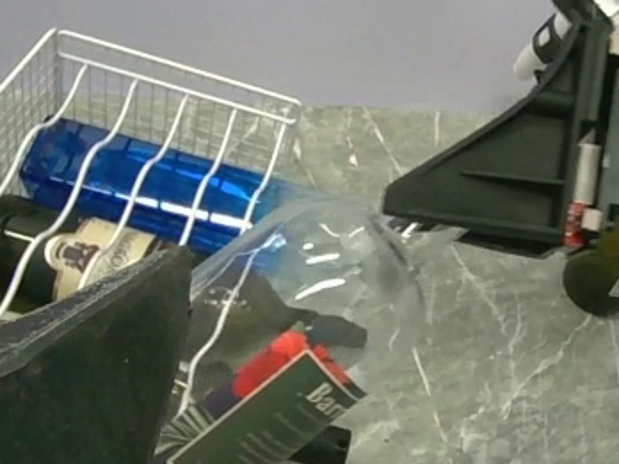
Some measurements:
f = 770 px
Distance of the spot at [607, 212] from the lens? In centimeters, please. Approximately 31.8 cm.
Distance of the spot at [168, 326] from the lens? In centimeters, please. Approximately 14.1 cm.
Distance of the spot at [397, 226] from the lens? In centimeters, please. Approximately 35.2 cm.
Distance of the spot at [349, 31] from the lens? In centimeters, please. Approximately 80.6 cm.
Distance of the spot at [582, 283] from the lens? In centimeters, please. Approximately 71.7 cm.
Distance of the spot at [463, 56] from the lens? In centimeters, please. Approximately 85.2 cm.
What depth does the camera see the spot at [189, 233] at? In centimeters, please. Approximately 60.8 cm.
